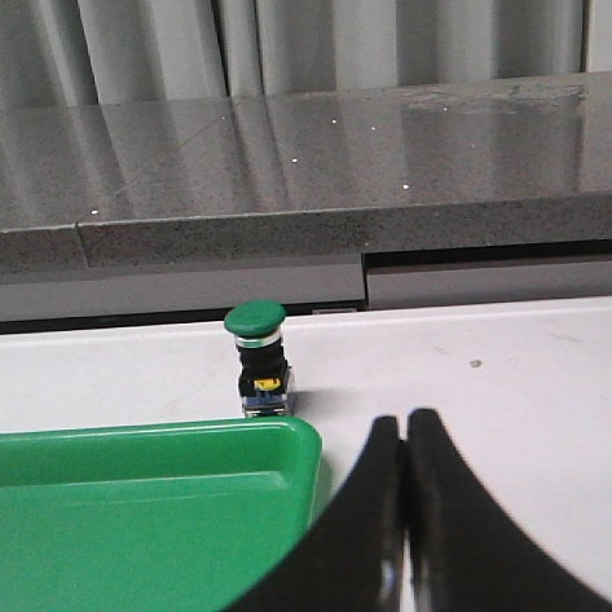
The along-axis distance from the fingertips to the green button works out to 266 mm.
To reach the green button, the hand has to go left.
